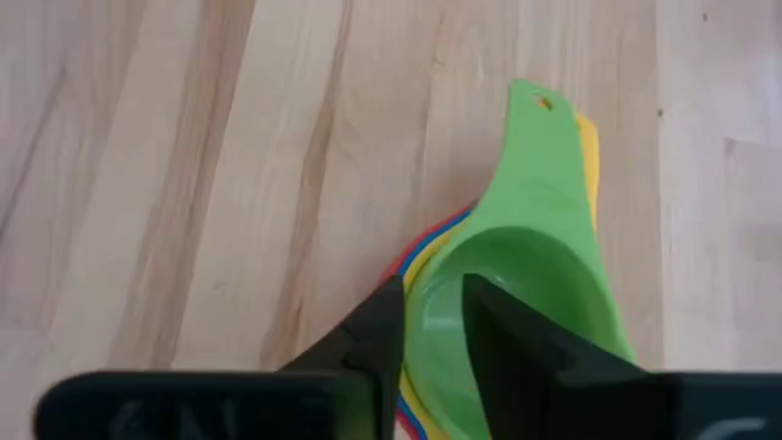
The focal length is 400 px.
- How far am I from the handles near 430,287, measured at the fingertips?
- about 12 mm
